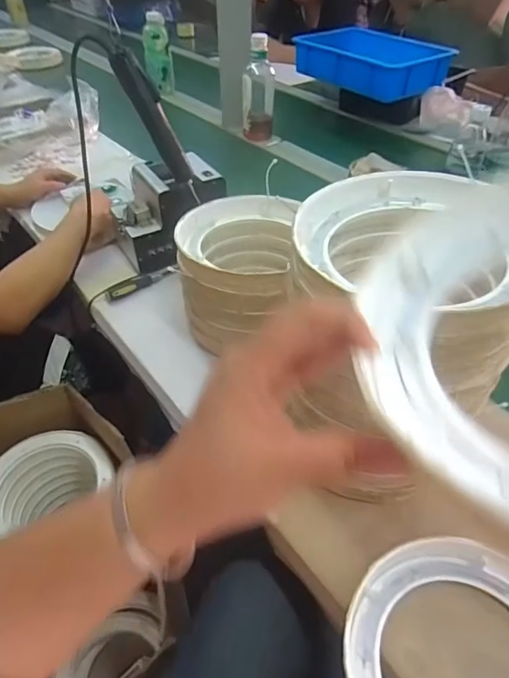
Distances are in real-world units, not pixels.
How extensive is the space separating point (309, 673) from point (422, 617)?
0.14 m

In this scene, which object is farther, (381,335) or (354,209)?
(354,209)

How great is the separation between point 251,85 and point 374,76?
1.072ft

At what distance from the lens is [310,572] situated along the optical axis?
0.46 metres

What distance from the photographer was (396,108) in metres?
1.26

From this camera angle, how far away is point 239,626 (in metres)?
0.50

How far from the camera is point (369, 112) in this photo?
4.313 ft

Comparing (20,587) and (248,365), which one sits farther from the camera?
(20,587)

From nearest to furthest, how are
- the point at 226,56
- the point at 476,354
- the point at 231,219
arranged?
the point at 476,354
the point at 231,219
the point at 226,56

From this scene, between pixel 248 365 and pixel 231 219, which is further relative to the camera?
pixel 231 219

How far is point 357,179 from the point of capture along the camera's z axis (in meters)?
0.46

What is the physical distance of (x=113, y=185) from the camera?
1.00m

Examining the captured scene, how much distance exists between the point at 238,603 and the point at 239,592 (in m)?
0.01

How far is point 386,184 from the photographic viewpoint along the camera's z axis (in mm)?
462

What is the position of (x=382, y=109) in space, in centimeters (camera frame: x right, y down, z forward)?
(36.0, -64.5, 129.2)

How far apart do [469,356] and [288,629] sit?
1.172 ft

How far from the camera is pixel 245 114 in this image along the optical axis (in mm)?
1161

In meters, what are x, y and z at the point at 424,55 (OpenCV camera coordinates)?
(0.413, -0.689, 1.119)

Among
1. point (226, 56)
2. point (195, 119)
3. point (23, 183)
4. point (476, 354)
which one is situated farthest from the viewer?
point (195, 119)

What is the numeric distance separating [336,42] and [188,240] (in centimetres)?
90.8

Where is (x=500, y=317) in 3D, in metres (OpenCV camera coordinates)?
(0.179, -0.016, 0.336)

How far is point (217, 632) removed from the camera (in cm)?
49.7

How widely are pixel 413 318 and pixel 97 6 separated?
2495 millimetres
